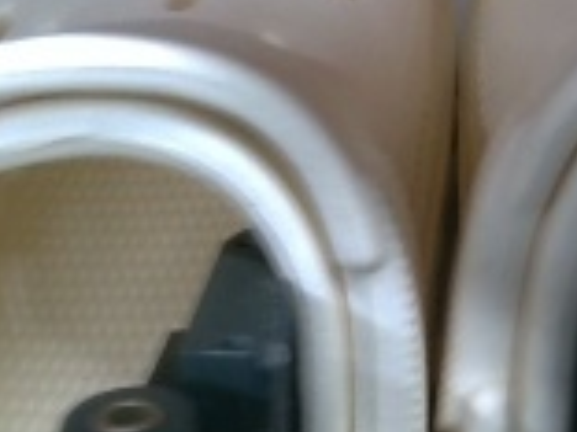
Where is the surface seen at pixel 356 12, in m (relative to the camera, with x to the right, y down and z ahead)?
(0.011, -0.032, 0.126)

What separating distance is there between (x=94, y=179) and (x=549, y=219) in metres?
0.095

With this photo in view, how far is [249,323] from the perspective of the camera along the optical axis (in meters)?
0.078

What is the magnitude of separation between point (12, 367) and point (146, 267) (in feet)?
0.101

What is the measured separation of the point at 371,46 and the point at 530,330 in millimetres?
58

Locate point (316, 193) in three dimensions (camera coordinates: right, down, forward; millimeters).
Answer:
(3, -2, 81)

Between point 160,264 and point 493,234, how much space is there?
0.277ft

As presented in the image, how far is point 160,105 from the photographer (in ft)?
0.270

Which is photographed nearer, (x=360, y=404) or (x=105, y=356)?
(x=360, y=404)

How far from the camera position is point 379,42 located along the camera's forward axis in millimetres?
124

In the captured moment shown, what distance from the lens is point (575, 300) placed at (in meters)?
0.079

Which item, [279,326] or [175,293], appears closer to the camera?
[279,326]

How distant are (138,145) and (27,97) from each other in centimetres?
1.2

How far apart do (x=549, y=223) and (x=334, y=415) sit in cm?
2.9

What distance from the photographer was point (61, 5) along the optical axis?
0.409 feet

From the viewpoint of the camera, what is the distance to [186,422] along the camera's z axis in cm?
6.8

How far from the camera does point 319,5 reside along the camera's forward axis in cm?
12.4

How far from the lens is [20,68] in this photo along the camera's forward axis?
8.3cm

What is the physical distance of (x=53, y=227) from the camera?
0.498 ft

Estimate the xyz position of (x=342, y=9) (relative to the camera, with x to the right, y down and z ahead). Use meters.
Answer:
(0.009, -0.032, 0.125)

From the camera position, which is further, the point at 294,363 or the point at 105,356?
the point at 105,356
